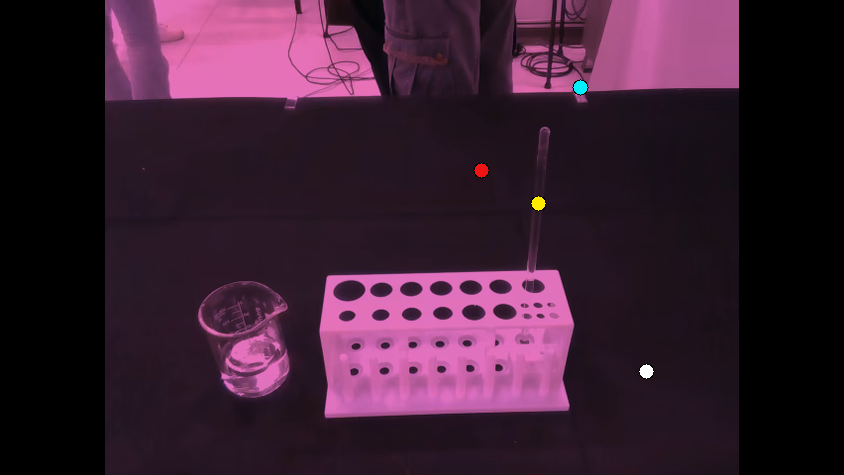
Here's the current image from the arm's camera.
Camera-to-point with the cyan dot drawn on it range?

265.7 centimeters

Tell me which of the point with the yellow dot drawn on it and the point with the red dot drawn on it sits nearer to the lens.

the point with the yellow dot drawn on it

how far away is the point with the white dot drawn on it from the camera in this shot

61.5 centimeters

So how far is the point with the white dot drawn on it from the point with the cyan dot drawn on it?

224.0 centimeters

